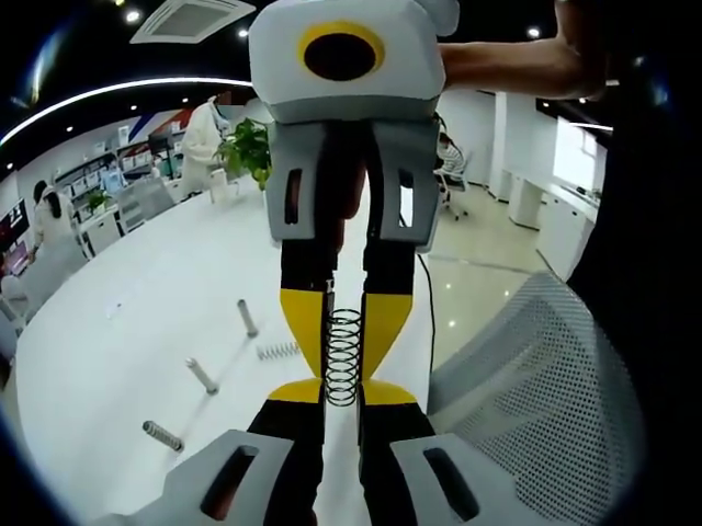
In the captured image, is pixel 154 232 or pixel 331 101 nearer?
pixel 331 101

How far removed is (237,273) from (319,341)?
370 mm

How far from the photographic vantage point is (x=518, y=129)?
2860mm

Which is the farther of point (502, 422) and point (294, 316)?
point (502, 422)

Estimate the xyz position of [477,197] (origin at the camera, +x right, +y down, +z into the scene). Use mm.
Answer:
(2788, -1605, 4143)

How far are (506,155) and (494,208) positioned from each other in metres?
1.164

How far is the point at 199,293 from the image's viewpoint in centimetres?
36.4

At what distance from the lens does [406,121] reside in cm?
9.0

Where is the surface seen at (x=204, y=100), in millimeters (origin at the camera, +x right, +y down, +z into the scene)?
(-3496, -4311, 3731)

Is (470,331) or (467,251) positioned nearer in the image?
(470,331)

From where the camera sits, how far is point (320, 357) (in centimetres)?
10.5

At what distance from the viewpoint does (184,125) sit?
12.220 ft

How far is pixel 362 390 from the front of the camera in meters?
0.095

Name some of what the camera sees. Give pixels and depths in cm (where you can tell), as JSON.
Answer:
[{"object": "grey mesh chair", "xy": [548, 384]}, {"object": "sprung pin", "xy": [162, 436]}, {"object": "loose spring", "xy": [278, 351], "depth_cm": 26.8}]

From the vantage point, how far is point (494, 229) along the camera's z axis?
109.34 inches

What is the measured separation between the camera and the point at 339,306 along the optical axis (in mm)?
338

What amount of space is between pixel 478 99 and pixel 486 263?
4244 mm

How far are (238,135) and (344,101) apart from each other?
2.646ft
